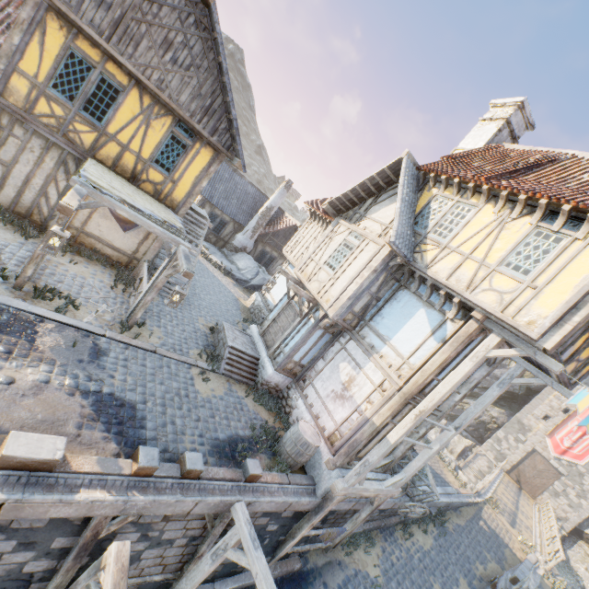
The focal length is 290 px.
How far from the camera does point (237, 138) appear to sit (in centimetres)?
994

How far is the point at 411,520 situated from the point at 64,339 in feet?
52.2

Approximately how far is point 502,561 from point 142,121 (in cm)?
2529

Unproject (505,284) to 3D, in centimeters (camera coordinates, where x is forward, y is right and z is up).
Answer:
(727, 522, 24)

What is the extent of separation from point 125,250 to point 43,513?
8.78m

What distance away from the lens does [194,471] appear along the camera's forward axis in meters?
6.14

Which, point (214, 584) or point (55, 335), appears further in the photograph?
point (214, 584)

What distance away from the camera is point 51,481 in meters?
4.63

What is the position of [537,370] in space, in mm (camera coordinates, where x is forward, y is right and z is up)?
(8633, 7109, -2226)

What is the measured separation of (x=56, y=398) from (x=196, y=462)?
120 inches

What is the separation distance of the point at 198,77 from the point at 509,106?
38.6ft

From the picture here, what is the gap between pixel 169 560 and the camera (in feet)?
21.7

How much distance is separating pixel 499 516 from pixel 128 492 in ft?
74.4

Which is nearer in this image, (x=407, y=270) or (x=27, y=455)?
(x=27, y=455)

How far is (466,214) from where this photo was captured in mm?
8852

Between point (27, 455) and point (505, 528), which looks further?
point (505, 528)

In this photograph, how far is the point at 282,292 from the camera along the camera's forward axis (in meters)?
16.5

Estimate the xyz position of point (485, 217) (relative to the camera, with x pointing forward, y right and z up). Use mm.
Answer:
(8398, 5446, 2191)

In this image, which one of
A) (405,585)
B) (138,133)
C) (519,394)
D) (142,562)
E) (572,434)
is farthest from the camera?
(519,394)

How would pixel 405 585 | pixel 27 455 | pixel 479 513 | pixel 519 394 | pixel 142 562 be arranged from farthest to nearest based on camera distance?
pixel 519 394, pixel 479 513, pixel 405 585, pixel 142 562, pixel 27 455

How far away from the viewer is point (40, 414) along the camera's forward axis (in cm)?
536

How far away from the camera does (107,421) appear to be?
6094mm

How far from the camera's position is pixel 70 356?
22.2ft
